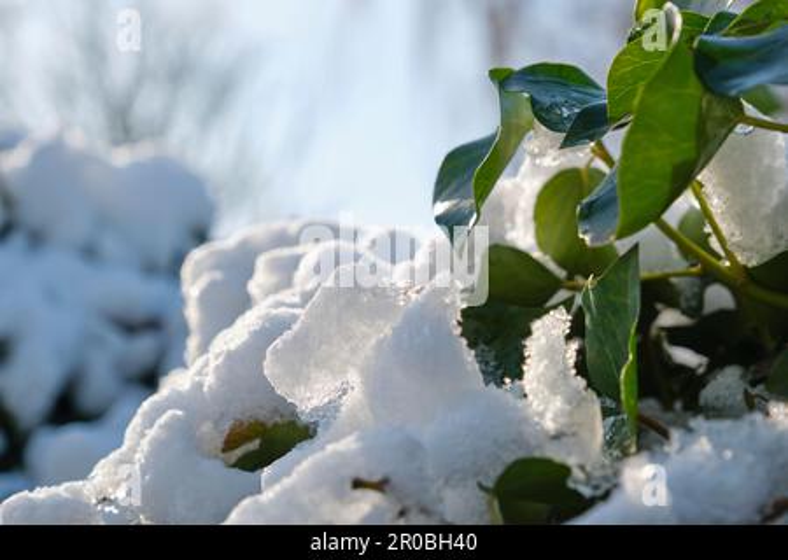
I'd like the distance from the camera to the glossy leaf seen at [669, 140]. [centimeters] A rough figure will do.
47 centimetres.

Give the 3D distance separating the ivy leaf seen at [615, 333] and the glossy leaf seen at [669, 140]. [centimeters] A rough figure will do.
6 centimetres.

